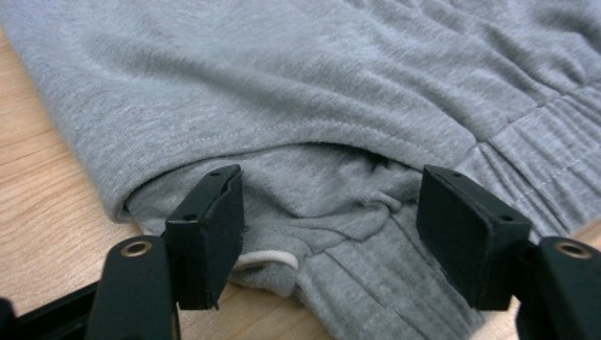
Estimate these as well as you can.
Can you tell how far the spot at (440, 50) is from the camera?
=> 142 millimeters
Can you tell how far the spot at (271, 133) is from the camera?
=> 102 millimeters
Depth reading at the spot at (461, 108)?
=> 118 millimeters
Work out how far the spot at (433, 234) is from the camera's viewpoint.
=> 85 millimeters
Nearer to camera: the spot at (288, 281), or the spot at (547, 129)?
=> the spot at (288, 281)
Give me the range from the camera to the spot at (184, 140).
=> 97 millimeters
